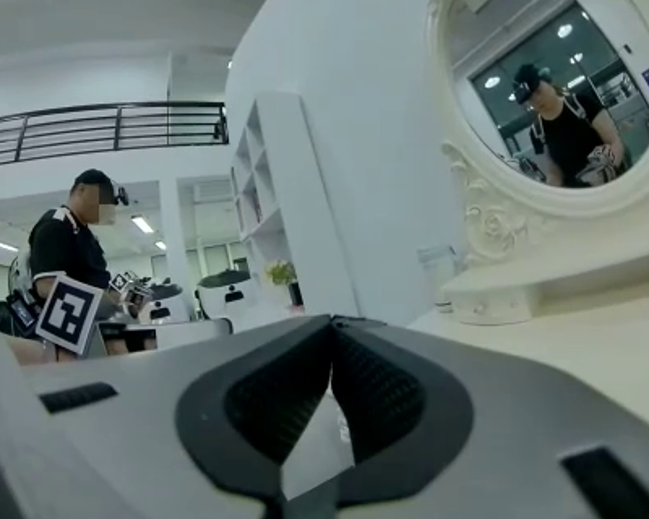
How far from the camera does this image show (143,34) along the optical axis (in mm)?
2577

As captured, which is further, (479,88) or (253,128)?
(253,128)

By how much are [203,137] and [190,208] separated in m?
1.353

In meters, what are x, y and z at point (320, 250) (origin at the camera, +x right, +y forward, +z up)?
(-0.018, 1.115, 0.039)

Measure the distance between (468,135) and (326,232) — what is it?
2.509 ft

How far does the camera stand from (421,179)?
0.691m

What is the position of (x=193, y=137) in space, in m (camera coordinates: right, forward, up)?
(-1.960, 3.033, 1.702)

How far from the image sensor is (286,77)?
1.258 meters

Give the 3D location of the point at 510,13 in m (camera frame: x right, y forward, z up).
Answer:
(0.442, 0.288, 0.530)

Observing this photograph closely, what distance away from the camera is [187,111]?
9.936 feet

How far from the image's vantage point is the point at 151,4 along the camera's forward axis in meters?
2.135

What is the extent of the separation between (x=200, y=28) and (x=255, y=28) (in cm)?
298.0

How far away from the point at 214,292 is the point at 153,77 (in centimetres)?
399.2

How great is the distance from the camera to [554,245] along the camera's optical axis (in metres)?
0.396

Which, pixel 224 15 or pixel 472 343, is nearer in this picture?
pixel 472 343

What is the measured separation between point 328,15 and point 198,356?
1357 millimetres

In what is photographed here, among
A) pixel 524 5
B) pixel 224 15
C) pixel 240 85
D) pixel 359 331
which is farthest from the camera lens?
pixel 224 15

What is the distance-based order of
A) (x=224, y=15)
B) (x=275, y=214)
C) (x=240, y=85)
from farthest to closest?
(x=224, y=15) → (x=240, y=85) → (x=275, y=214)

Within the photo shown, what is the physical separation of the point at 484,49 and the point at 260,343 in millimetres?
723

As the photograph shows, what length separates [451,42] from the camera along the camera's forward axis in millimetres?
424

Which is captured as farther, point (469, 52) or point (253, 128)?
point (253, 128)

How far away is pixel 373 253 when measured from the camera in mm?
976

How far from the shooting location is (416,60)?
552 millimetres
